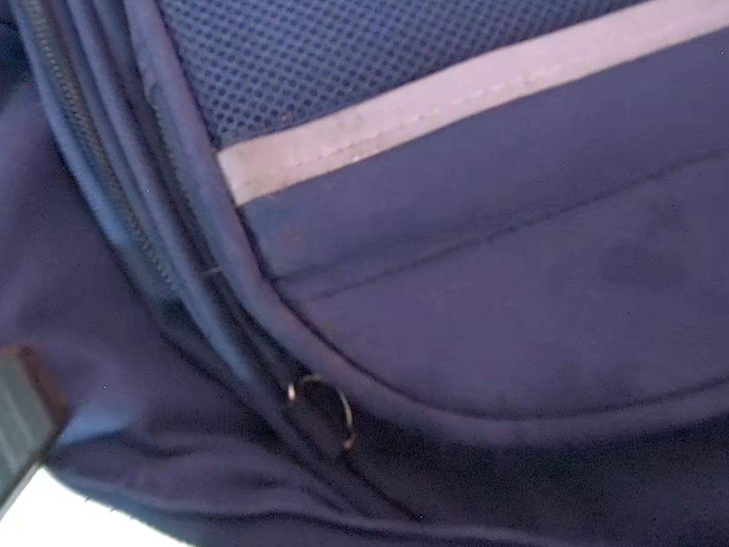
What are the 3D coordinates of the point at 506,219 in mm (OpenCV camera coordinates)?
(23, -9, 83)

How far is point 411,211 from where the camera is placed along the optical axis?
78mm

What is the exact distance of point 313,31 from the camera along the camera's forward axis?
3.02 inches

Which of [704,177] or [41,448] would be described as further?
[704,177]

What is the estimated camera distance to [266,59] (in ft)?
0.247

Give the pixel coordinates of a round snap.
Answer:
[320,413]

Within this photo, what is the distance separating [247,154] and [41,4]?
0.172ft

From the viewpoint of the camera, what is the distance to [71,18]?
0.077m

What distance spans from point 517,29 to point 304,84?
0.038m

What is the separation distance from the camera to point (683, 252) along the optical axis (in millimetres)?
86

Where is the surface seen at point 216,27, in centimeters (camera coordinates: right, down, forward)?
(-2.6, -4.1, 7.5)

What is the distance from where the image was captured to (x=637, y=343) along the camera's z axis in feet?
0.272

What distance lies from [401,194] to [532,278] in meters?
0.025

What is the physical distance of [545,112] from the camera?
0.266ft

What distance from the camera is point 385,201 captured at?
0.077 m

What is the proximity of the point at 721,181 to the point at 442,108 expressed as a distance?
0.047m
